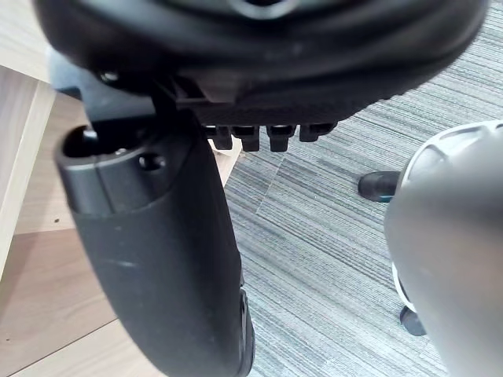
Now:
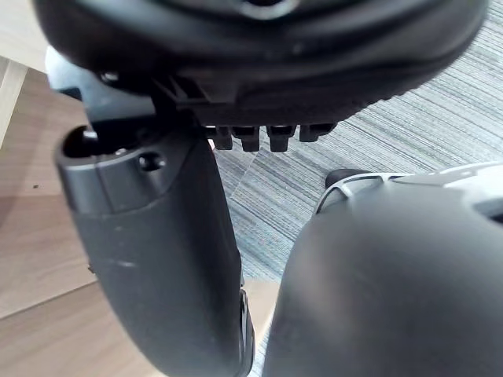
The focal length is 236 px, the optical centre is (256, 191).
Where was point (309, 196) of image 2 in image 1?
[341, 204]
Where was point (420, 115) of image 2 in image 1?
[452, 108]
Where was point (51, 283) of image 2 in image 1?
[79, 321]
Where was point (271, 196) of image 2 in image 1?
[300, 208]
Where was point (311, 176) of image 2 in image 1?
[341, 183]
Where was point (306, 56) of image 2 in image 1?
on the gripper
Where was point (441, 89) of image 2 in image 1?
[470, 79]
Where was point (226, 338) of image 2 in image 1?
on the gripper
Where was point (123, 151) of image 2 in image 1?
on the gripper
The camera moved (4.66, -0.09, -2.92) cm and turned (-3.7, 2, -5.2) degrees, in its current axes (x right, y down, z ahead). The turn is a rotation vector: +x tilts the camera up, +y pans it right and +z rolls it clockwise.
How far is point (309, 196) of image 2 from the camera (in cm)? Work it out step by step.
Match in image 1: (341, 204)
Lens distortion: small
With the camera's turn undone = (341, 204) rotated by (3.7, -2, 5.2) degrees = (331, 196)
Disparity in x = 331 - 309 = 22 px
Pixels from centre = 331 - 256 = 75 px
Depth = (focal length * move right - pixels from centre * move ahead) / disparity = (236 * 4.66 - 75 * (-2.92)) / 22 = (1099.76 - (-219)) / 22 = 1318.76 / 22 = 59.9 cm
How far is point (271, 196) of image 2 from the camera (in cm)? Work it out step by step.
Match in image 1: (300, 208)
Lens distortion: small
With the camera's turn undone = (300, 208) rotated by (3.7, -2, 5.2) degrees = (290, 196)
Disparity in x = 290 - 271 = 19 px
Pixels from centre = 290 - 256 = 34 px
Depth = (focal length * move right - pixels from centre * move ahead) / disparity = (236 * 4.66 - 34 * (-2.92)) / 19 = (1099.76 - (-99.28)) / 19 = 1199.04 / 19 = 63.1 cm
